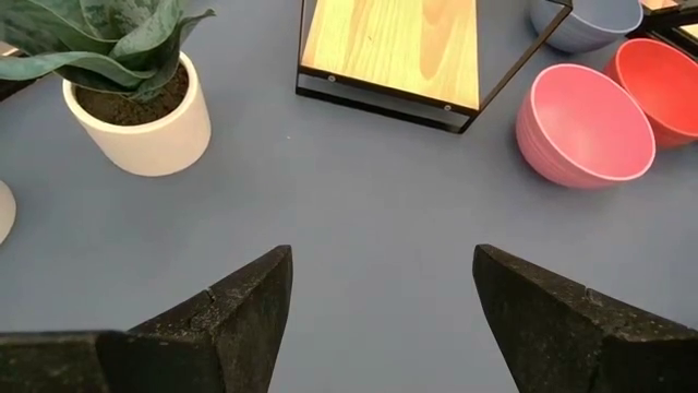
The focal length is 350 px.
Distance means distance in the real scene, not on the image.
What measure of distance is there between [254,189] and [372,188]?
11.5 centimetres

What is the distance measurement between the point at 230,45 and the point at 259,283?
0.379 metres

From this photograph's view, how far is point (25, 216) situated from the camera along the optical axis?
0.279 metres

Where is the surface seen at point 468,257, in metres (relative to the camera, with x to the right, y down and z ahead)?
(0.117, 0.057, 0.355)

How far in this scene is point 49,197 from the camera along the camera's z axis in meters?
0.288

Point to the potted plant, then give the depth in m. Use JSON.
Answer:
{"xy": [137, 93], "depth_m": 0.252}

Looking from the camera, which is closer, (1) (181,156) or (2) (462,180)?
(1) (181,156)

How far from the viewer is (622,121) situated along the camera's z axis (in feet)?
1.339

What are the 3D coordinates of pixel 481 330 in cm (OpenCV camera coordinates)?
(12.1, 12.2, 32.9)

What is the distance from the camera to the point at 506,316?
0.286ft

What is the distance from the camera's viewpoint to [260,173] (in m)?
0.338

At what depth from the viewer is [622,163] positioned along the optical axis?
0.390m

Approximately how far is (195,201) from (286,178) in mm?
84

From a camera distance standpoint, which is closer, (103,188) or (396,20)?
(103,188)

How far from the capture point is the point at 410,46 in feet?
1.269

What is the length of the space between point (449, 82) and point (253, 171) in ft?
0.748

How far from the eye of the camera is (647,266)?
1.318 ft
